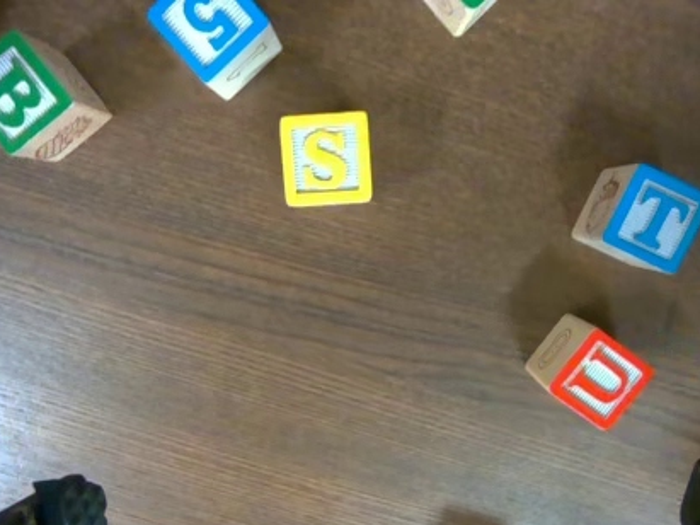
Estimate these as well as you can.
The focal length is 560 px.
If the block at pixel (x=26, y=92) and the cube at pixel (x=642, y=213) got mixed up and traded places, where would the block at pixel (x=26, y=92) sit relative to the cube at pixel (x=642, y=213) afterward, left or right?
right
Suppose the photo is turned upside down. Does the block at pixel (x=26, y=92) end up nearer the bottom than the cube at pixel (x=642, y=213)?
yes
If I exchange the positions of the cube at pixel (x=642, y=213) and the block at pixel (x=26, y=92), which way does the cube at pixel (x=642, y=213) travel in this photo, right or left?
left
